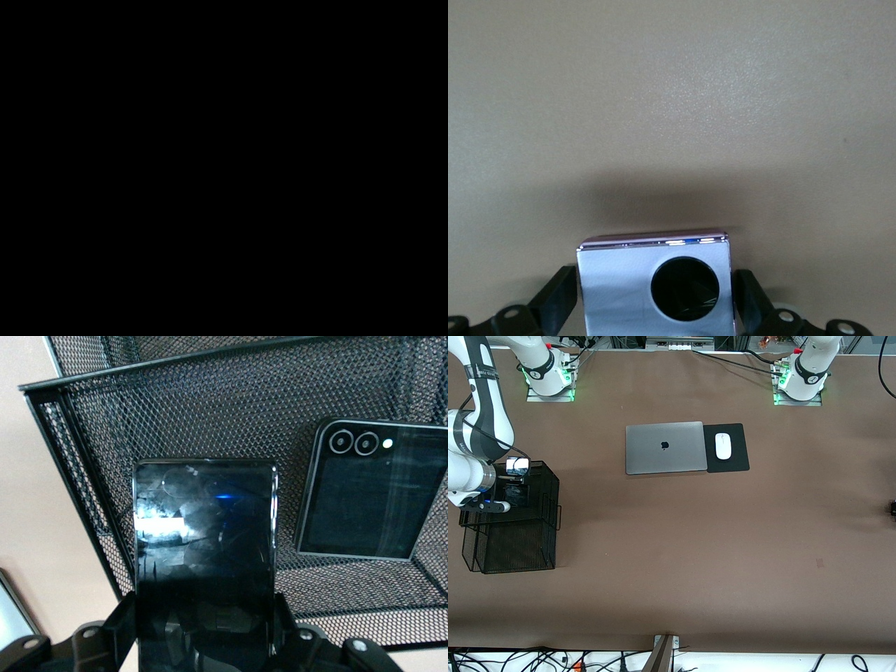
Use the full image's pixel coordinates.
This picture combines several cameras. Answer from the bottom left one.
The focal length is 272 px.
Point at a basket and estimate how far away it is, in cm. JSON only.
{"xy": [210, 405], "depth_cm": 17.8}
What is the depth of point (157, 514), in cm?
13.0
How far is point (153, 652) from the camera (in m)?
0.138
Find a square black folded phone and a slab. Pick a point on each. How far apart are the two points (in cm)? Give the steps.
Square black folded phone: pixel (375, 493), depth ≈ 14.9 cm
Slab: pixel (203, 546), depth ≈ 13.0 cm
Difference in the image plane ≈ 9.7 cm
Depth difference = 14.9 − 13.0 = 1.9 cm
Total distance = √(difference in the image plane² + depth difference²) = √(9.7² + 1.9²) = 9.9 cm
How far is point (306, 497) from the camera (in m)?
0.154
